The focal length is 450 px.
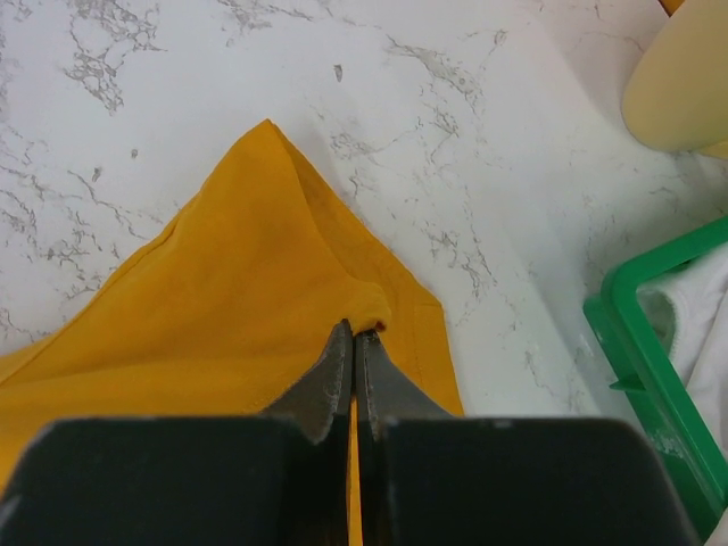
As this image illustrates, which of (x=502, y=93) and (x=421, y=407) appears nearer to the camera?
(x=421, y=407)

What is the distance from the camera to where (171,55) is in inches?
11.58

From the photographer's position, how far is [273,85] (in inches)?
11.45

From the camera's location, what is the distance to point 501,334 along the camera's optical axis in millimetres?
265

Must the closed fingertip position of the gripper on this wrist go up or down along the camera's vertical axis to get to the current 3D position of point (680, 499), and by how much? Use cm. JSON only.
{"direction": "down", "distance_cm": 10.4}

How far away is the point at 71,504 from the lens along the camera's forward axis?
0.099 feet

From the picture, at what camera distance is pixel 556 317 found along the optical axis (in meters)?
0.267

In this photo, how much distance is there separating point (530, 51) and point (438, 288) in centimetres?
17.4

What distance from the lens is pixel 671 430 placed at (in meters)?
0.207

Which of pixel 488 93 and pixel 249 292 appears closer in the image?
pixel 249 292

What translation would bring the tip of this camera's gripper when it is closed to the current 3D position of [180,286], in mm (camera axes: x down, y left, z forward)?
(-14, 92, 81)

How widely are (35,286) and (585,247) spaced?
1.109ft

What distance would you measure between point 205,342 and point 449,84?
22.2 centimetres

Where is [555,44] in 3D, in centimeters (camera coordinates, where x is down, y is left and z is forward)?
(-15.5, -13.1, 29.7)

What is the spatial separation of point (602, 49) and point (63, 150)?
36.2 cm

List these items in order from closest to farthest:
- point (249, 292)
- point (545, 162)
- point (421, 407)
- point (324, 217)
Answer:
point (421, 407)
point (249, 292)
point (324, 217)
point (545, 162)

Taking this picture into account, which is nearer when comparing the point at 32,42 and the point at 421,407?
the point at 421,407

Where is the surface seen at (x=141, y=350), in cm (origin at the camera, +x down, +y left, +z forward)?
(4.0, 11.5, 23.0)

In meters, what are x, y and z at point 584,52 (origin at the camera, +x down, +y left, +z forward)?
(-0.149, -0.150, 0.297)

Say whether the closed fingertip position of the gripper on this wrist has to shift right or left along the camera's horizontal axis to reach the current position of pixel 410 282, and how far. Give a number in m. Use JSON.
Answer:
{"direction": "right", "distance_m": 0.030}

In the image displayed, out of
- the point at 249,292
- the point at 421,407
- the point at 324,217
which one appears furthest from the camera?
the point at 324,217

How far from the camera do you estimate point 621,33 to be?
299 mm

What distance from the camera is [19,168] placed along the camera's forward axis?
28.0 cm

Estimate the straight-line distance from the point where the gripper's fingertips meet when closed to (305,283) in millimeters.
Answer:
105

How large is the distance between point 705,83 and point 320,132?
0.209m

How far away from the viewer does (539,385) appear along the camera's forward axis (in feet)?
0.854

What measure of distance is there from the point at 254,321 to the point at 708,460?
0.225m
